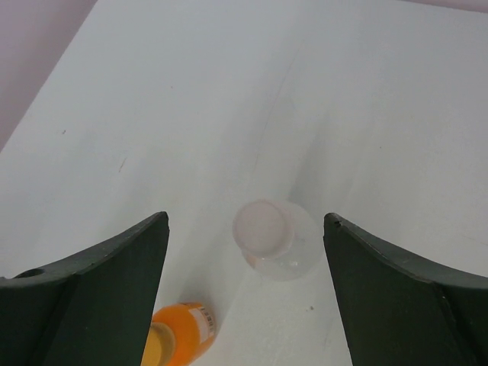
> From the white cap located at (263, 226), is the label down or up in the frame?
Down.
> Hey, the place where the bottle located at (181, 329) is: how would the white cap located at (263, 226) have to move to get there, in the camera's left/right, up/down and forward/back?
Left: 73 mm, then down: 119 mm, then forward: 127 mm.
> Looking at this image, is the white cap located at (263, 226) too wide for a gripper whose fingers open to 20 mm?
Yes.
